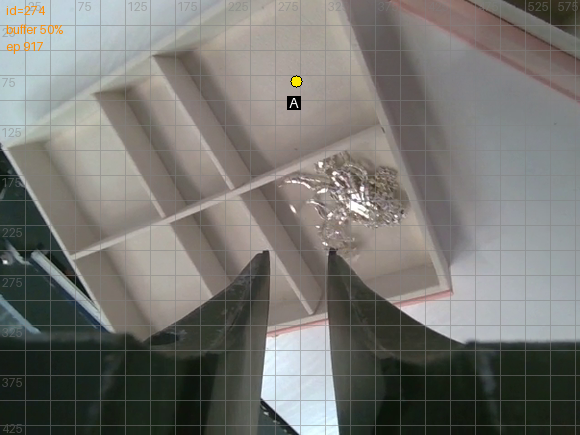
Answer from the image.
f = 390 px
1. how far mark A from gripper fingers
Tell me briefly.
Mark A lies roughly 100 millimeters from the fingertips.
